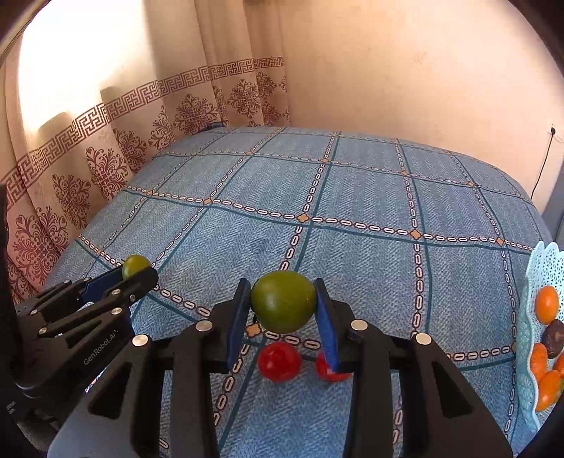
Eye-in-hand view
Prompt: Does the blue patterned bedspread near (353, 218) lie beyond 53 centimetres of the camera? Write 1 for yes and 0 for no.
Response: 0

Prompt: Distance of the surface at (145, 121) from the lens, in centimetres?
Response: 38.4 centimetres

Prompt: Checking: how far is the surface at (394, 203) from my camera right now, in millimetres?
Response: 232 millimetres

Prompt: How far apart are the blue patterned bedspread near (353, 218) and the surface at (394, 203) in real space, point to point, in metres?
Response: 0.063 metres

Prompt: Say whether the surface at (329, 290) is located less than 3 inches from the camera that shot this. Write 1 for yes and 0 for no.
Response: 0

